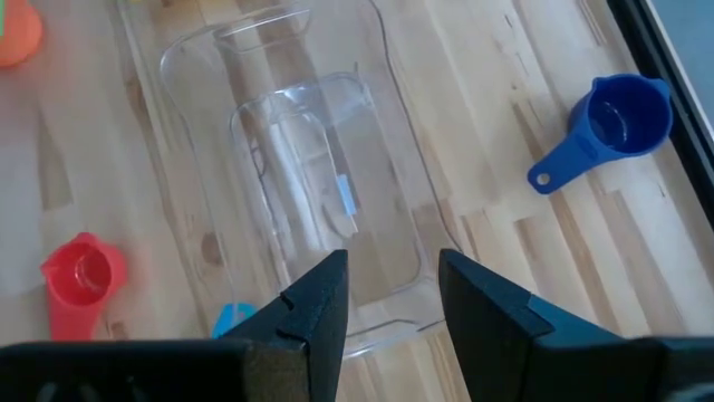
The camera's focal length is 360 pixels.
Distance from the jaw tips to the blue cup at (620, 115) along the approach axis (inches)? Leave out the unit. 10.6
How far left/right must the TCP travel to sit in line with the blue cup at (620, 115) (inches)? right 9.6
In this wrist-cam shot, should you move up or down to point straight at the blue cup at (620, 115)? up
